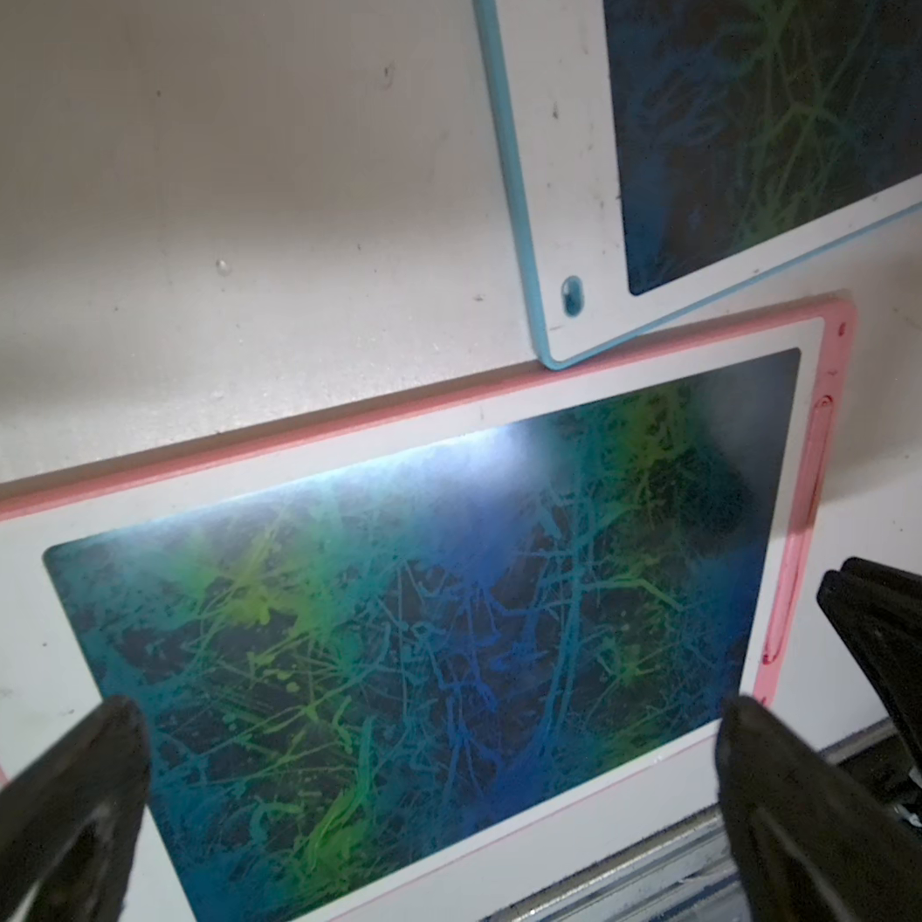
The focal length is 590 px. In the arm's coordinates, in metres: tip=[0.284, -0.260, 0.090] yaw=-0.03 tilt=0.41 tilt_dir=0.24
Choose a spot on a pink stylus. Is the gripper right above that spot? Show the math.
Pink stylus: pixel (799, 547)
Going straight down, the gripper lands at: (326, 499)
Error right in the image ≈ 0.197 m
Error up in the image ≈ -0.063 m
Image right, in the arm's axes = (cos(yaw), sin(yaw)) = (cos(-0.03), sin(-0.03)) = (1.000, -0.030)
Image up, in the arm's axes = (-sin(yaw), cos(yaw)) = (0.030, 1.000)
Move = error right * image right + error up * image up = 0.197 * (1.000, -0.030) + (-0.063) * (0.030, 1.000) = (0.195, -0.069) m
Target = tip + move = (0.284, -0.260) + (0.195, -0.069) = (0.479, -0.329) m
Distance to move = sqrt(0.195^2 + (-0.069)^2) = 0.207 m
Lined up (within 0.02 m)? 0.207 >= 0.02, so no
